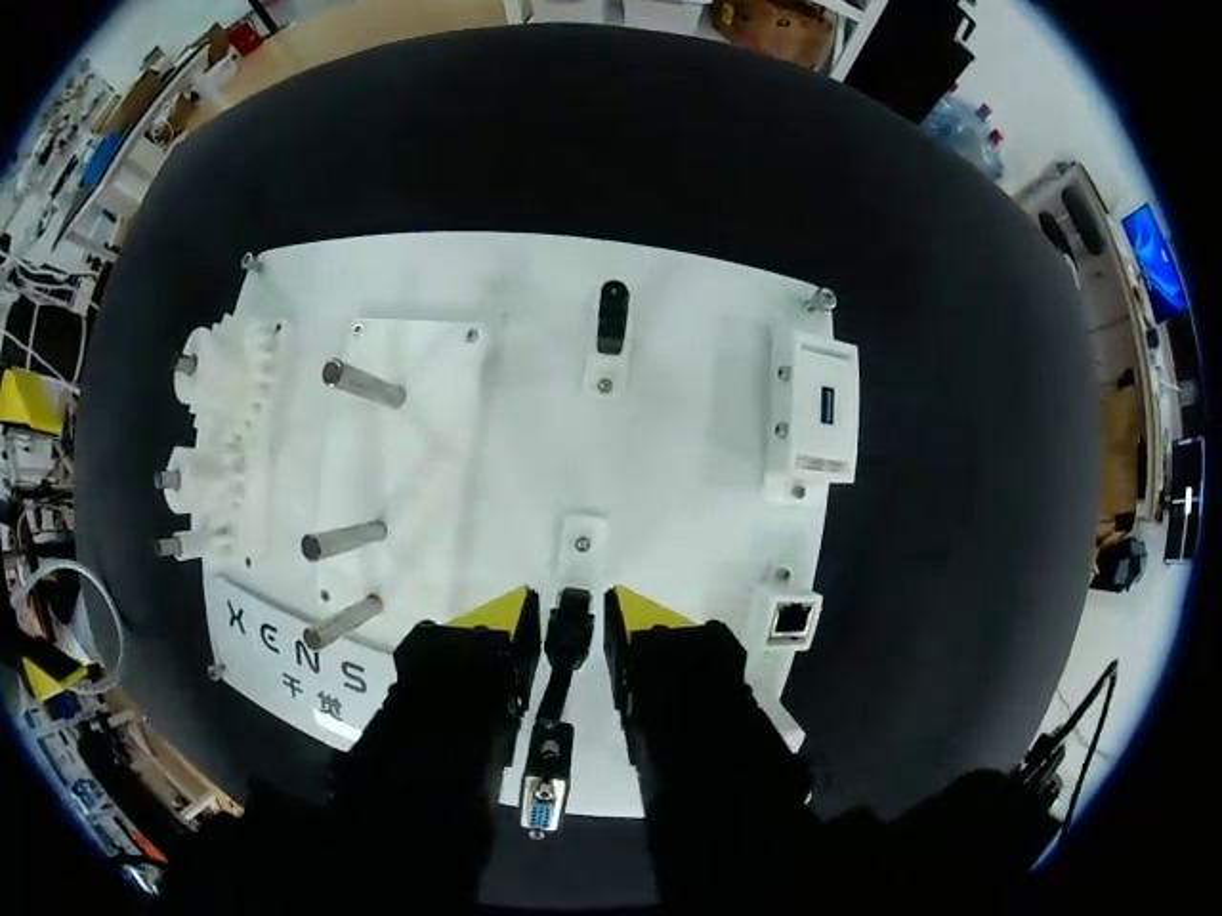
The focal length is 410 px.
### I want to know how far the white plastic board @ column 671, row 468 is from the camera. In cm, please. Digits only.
13.9

